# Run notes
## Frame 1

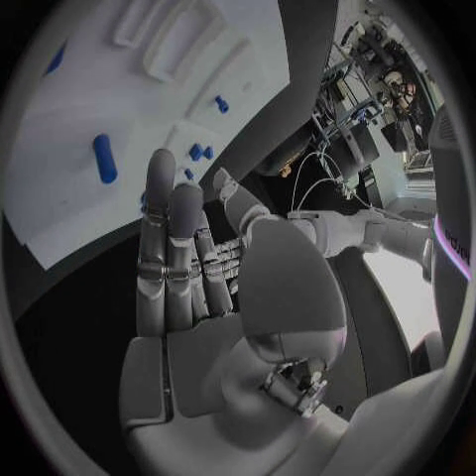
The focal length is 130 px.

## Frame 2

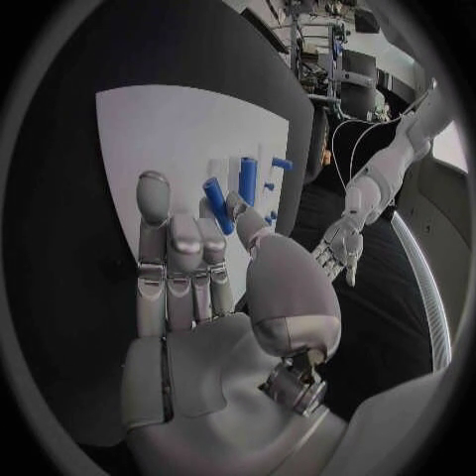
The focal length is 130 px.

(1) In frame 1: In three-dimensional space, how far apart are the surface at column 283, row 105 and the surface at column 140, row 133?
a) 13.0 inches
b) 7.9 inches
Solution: a
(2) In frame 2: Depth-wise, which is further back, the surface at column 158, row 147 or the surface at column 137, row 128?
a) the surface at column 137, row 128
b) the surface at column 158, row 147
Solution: b
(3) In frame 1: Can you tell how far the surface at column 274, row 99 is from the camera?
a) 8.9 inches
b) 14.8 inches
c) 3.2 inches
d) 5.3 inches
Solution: a
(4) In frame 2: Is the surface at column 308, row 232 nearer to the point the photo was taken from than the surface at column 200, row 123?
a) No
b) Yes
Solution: a
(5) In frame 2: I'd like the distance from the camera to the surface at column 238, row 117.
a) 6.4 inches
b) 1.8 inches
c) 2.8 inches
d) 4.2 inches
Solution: a
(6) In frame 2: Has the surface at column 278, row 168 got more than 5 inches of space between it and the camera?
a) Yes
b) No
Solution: a
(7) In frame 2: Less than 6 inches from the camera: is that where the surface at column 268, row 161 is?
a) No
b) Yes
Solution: a
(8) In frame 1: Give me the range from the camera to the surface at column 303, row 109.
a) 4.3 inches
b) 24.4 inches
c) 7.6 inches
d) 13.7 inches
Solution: d
